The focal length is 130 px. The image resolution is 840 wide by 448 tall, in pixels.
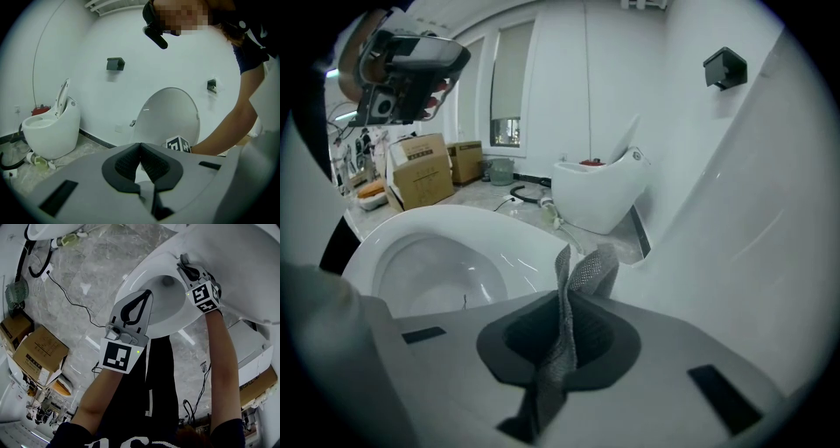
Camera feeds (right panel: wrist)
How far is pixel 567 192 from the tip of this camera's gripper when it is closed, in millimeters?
841

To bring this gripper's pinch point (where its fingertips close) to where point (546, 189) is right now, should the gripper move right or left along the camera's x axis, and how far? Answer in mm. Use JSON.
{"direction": "left", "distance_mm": 203}

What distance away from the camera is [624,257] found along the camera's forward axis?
83.2 cm

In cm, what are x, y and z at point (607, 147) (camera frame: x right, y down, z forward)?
(52.1, -91.2, 137.1)

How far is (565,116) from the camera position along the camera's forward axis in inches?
52.89

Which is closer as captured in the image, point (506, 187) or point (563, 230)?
point (563, 230)

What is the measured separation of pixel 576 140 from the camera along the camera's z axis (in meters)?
1.442

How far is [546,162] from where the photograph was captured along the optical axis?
1.680 metres

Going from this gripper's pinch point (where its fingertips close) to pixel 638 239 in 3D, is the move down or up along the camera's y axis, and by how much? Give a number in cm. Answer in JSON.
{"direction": "down", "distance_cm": 5.9}

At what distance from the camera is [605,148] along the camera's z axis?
4.551ft

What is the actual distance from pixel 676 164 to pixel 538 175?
1604mm

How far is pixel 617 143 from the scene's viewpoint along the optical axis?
0.661 metres

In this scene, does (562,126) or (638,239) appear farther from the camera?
(562,126)

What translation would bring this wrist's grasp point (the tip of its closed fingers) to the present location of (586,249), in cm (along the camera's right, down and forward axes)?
(16.4, 9.9, 75.3)

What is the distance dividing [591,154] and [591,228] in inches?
39.65

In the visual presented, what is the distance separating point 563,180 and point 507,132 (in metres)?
1.825

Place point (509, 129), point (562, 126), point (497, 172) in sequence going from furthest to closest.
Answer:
1. point (509, 129)
2. point (497, 172)
3. point (562, 126)

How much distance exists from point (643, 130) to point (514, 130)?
1.858 m

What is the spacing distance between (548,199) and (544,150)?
0.915m

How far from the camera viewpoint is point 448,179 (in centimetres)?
116.3

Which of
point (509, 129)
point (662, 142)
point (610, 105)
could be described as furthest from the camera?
point (509, 129)

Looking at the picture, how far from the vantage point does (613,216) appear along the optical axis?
2.809 ft

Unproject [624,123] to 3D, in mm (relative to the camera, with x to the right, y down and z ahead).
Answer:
(686, -1151, 1187)

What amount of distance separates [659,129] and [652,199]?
71.7cm

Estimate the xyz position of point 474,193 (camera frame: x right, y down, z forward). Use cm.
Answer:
(-102.3, -37.3, 135.8)

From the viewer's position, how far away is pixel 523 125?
152.2 cm

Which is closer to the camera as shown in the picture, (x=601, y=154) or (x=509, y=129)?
(x=601, y=154)
